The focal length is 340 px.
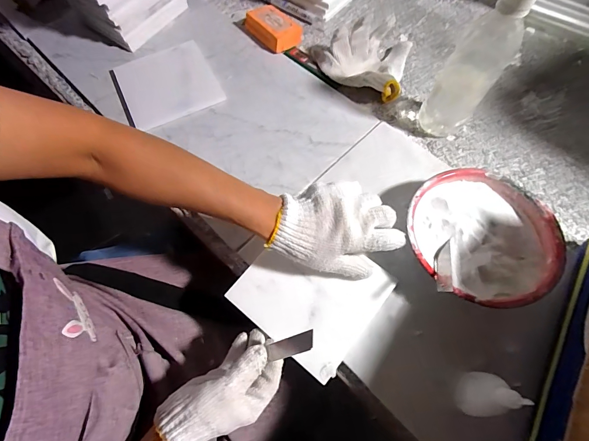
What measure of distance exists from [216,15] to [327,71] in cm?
26.3

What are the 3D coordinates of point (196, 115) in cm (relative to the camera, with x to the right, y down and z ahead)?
(-16.1, -17.2, 53.3)

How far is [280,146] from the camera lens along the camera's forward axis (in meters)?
0.522

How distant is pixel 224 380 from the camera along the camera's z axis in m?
0.334

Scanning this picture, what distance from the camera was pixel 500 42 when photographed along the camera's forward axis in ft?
1.348

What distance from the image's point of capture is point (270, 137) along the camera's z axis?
52.7 centimetres

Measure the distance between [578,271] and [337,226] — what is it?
31.2 centimetres

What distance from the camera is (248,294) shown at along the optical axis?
1.355 feet

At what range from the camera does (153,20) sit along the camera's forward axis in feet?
1.925

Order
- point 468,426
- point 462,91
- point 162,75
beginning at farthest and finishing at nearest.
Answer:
point 162,75, point 462,91, point 468,426

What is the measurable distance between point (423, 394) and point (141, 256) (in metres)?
0.412

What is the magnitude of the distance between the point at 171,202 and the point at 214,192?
0.044 m

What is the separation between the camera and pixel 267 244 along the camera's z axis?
366 millimetres

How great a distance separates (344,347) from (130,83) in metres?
0.532

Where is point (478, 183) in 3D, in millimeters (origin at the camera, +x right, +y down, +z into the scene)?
(230, -48, 459)

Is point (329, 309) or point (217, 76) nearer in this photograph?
point (329, 309)

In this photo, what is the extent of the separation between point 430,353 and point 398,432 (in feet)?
0.310

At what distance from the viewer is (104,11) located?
0.522m

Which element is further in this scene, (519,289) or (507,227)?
(507,227)

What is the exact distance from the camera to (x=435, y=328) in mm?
421

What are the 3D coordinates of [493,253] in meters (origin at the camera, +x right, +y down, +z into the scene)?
(0.227, 0.039, 0.419)

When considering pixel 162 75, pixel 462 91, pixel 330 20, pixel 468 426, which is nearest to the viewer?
pixel 468 426

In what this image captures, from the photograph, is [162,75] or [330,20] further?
[330,20]
